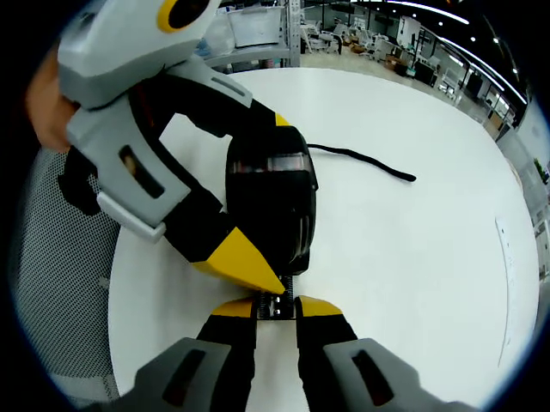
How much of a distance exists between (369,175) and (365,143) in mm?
55

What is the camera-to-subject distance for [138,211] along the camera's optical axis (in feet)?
0.169

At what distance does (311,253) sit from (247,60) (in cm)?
96.3

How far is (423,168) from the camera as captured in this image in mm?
184

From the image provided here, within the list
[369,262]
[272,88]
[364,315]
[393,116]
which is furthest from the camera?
[272,88]

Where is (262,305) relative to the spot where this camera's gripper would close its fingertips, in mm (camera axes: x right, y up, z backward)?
(-14, 0, 17)

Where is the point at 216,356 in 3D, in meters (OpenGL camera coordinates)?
(-0.022, -0.052, -0.047)

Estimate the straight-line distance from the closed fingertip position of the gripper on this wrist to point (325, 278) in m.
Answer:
0.035

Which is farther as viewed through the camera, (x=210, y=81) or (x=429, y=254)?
(x=429, y=254)

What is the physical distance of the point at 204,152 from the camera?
20.4 cm

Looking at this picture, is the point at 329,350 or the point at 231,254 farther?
the point at 231,254

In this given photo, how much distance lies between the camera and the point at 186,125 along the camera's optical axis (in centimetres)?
24.1

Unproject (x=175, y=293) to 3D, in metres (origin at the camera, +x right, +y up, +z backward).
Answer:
(-0.088, -0.070, -0.127)

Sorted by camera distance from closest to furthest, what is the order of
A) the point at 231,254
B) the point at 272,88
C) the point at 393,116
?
the point at 231,254
the point at 393,116
the point at 272,88

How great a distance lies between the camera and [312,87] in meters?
0.284

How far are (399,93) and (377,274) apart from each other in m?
0.450

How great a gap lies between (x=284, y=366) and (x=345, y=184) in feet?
0.568

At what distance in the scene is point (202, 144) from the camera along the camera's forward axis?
21.2 centimetres

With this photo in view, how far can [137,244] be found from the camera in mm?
149

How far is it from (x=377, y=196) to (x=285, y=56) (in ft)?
2.834

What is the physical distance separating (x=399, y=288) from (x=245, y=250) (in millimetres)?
137

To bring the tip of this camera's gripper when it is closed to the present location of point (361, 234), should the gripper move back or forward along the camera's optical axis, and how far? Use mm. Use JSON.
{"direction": "forward", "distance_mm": 22}

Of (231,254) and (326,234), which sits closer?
(231,254)

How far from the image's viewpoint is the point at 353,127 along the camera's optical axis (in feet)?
0.716

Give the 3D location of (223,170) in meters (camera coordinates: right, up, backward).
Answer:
(-0.060, 0.046, -0.188)

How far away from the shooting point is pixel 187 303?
124 millimetres

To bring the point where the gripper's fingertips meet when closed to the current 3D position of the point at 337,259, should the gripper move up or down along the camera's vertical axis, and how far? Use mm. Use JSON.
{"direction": "up", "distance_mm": 23}
